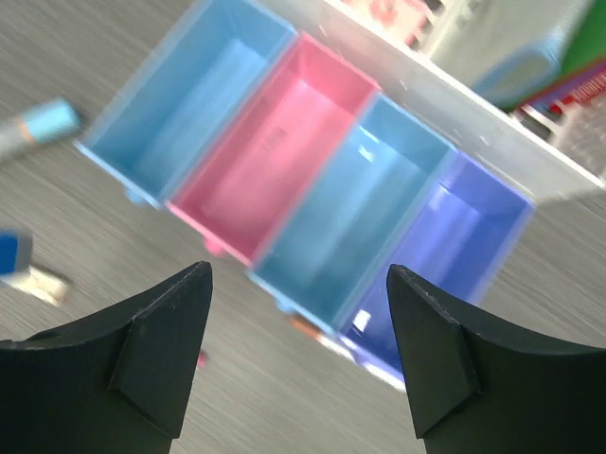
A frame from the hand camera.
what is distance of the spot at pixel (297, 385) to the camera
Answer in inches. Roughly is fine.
13 in.
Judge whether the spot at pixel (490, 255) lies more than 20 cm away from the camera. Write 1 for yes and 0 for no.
1
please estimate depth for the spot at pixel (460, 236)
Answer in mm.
344 mm.
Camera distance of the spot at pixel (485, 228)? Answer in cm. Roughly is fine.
32 cm.
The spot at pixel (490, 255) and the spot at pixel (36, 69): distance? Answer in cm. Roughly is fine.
42 cm.
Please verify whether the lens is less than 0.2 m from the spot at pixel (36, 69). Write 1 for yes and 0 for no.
0
